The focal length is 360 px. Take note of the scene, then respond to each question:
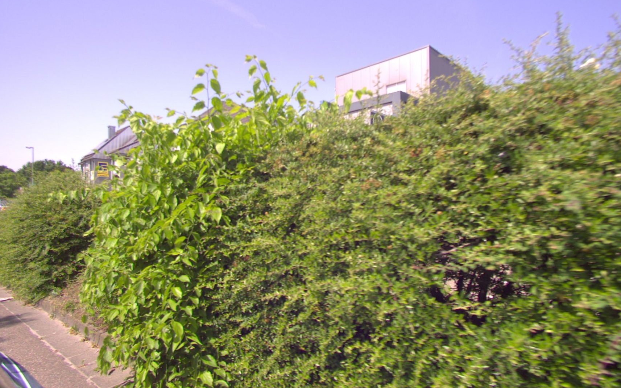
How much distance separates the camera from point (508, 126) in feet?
4.84

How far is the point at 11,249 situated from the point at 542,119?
25.9 ft

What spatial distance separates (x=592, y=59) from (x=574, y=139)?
49 cm

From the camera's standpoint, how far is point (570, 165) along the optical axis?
123 centimetres

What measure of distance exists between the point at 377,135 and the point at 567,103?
72 centimetres

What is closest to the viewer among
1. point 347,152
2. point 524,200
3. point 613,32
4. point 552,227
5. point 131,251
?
point 552,227

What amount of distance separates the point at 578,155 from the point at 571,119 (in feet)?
0.74

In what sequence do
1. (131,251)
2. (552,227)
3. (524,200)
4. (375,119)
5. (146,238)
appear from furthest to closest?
1. (146,238)
2. (131,251)
3. (375,119)
4. (524,200)
5. (552,227)

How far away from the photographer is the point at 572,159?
3.98 feet

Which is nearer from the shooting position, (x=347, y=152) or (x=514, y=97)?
(x=514, y=97)

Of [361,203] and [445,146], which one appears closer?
[361,203]

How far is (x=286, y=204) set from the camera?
2254 millimetres

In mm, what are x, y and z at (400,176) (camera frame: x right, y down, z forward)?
(413, -78, 1664)

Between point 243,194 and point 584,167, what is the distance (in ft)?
5.81

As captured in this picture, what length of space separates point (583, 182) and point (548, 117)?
0.34m

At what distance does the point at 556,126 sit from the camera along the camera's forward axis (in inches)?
54.1

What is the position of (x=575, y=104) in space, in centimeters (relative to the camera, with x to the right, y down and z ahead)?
(96, -32, 132)

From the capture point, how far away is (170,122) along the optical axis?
8.32 feet

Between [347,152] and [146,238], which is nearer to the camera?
[347,152]

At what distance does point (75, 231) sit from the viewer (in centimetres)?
567

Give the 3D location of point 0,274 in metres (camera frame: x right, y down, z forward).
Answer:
(-5.66, 1.43, 6.59)

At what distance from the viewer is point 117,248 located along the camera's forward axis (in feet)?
22.7

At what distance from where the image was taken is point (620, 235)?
3.51 ft
